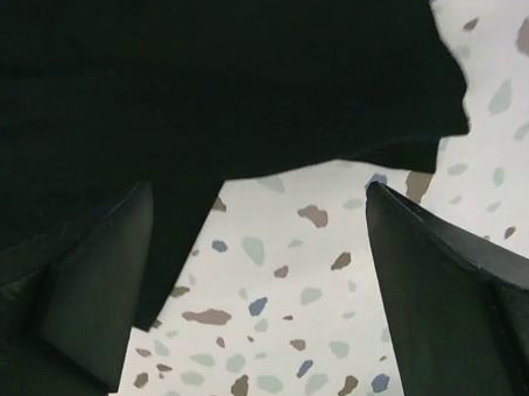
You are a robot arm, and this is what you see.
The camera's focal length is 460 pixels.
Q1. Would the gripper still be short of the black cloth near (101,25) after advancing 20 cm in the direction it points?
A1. No.

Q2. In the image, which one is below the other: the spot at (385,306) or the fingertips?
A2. The spot at (385,306).

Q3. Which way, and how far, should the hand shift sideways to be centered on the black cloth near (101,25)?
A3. Left by 8.6 cm.

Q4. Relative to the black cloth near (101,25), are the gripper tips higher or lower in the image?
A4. Lower.

